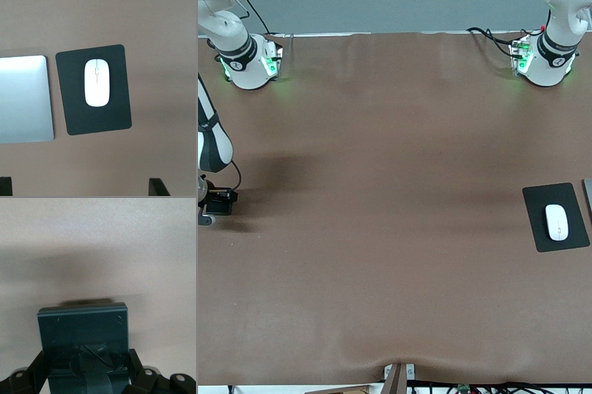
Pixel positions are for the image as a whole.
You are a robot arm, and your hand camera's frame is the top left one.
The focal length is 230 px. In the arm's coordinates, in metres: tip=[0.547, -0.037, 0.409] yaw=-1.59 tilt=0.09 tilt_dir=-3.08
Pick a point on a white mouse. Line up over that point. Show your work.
White mouse: pixel (97, 81)
Going straight down, the gripper lands at: (89, 99)
Gap right in the image ≈ 0.019 m
Gap up in the image ≈ 0.041 m
Image right, in the arm's axes = (cos(yaw), sin(yaw)) = (cos(-1.59), sin(-1.59)) = (-0.019, -1.000)
Image up, in the arm's axes = (-sin(yaw), cos(yaw)) = (1.000, -0.019)
Move = gap right × image right + gap up × image up = 0.019 × (-0.019, -1.000) + 0.041 × (1.000, -0.019) = (0.041, -0.020) m
New position = tip + move = (0.547, -0.037) + (0.041, -0.020) = (0.588, -0.057) m
Distance to move = √(0.041² + (-0.020)²) = 0.046 m
Lined up before the move (within 0.02 m)? 0.046 ≥ 0.02, so no
